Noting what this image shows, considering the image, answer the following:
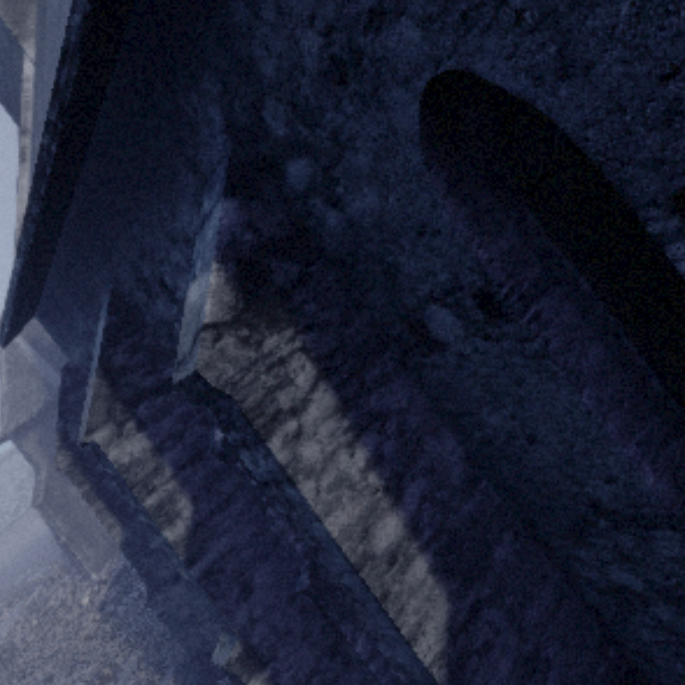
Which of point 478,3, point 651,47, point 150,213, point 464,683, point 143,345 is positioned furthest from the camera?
point 143,345

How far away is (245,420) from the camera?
4.80m

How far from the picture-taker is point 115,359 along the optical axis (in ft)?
28.5

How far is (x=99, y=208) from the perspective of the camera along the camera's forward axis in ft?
25.0

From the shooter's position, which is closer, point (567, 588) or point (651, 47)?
point (651, 47)

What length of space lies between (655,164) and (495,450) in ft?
8.57

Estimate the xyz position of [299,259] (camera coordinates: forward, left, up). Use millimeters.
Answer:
(5069, 286, 587)

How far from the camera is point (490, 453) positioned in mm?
5069

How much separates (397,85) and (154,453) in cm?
617

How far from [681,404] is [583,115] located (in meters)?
1.90

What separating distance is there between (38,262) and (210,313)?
5.44 m

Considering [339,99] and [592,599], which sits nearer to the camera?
[339,99]

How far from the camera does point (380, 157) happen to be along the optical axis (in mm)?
3971

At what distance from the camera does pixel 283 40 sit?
3.94 meters

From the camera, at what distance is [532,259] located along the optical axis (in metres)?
4.09

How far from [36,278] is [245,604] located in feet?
16.3

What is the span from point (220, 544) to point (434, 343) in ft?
16.4

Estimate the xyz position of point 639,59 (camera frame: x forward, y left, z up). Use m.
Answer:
(2.58, -1.10, 1.05)

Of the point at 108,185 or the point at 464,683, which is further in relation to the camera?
the point at 108,185

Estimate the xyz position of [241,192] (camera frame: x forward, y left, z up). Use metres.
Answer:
(4.99, 0.68, 1.04)

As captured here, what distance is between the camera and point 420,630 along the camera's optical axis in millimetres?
4922

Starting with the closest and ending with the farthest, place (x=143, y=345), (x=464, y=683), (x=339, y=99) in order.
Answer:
(x=339, y=99)
(x=464, y=683)
(x=143, y=345)

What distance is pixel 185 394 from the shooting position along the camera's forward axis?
5.17m
